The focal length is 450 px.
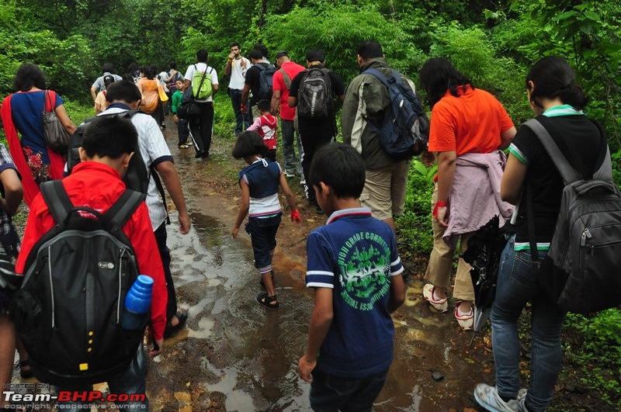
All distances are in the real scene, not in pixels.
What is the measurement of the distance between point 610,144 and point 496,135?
2525 mm

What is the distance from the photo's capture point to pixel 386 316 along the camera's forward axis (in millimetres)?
2289

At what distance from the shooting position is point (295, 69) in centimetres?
706

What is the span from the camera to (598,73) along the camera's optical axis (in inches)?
162

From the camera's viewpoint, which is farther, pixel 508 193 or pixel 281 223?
pixel 281 223

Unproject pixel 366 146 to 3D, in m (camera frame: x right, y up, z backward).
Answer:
(0.55, 0.59, -4.41)

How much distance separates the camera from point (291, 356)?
3658 mm

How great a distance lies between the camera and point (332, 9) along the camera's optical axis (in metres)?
10.2

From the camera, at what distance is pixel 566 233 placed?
2348 millimetres

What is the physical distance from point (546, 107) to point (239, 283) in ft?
11.1

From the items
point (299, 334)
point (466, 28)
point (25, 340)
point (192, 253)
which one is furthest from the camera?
point (466, 28)

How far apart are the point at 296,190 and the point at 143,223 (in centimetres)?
509

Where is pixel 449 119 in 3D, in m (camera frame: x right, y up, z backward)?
(1.09, 0.68, -3.52)

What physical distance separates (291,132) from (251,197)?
3359 millimetres

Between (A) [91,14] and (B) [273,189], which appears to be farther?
(A) [91,14]

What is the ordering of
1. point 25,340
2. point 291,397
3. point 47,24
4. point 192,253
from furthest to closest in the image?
1. point 47,24
2. point 192,253
3. point 291,397
4. point 25,340

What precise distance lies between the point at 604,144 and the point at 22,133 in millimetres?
4932

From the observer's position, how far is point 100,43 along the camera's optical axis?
21.6 meters

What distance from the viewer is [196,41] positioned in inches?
711

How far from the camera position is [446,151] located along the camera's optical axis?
3568 millimetres

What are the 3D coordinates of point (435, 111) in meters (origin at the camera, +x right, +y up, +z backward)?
(1.00, 0.75, -3.56)

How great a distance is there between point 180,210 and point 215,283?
58.1 inches

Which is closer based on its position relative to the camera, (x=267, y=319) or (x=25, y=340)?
(x=25, y=340)
